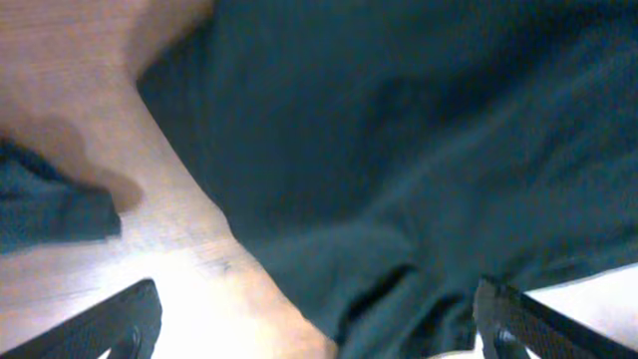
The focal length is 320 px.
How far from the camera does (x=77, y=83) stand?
0.211 m

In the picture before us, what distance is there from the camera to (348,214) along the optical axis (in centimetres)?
24.0

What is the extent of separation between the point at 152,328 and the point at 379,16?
0.212 metres

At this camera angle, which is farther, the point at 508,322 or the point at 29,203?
the point at 29,203

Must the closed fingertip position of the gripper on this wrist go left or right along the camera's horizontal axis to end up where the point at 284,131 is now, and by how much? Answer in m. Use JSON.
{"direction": "left", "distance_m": 0.025}

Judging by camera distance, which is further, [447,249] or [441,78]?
[447,249]

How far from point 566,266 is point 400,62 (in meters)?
0.256

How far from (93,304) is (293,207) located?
0.188 m

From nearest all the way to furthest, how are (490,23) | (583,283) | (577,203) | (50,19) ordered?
1. (50,19)
2. (490,23)
3. (577,203)
4. (583,283)

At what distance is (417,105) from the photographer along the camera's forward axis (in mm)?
240

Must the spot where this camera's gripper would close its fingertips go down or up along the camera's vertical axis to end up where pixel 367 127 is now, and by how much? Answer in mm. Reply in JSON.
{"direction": "up", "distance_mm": 73}

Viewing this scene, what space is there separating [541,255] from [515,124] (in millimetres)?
131

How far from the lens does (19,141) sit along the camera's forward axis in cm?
21.8

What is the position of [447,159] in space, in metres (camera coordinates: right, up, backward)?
(0.098, 0.016, -0.249)

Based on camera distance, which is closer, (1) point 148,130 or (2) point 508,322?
(2) point 508,322

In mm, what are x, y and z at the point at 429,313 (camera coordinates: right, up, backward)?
(104, -127, -305)

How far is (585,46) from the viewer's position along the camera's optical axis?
0.237 m

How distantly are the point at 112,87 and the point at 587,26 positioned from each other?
0.340m

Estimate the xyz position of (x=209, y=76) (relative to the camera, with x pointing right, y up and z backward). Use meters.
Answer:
(-0.073, 0.069, -0.215)

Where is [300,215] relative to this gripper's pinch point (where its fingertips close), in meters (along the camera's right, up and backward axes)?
(-0.013, 0.007, -0.145)

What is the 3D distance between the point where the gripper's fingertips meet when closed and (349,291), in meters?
0.201

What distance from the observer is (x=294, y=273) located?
26.7cm

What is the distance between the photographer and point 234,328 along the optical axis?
29.0 cm

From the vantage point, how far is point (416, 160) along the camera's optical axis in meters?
0.240

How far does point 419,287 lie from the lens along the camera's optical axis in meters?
0.294

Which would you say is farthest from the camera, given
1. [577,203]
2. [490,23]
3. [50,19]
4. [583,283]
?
[583,283]

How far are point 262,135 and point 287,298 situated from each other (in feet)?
0.464
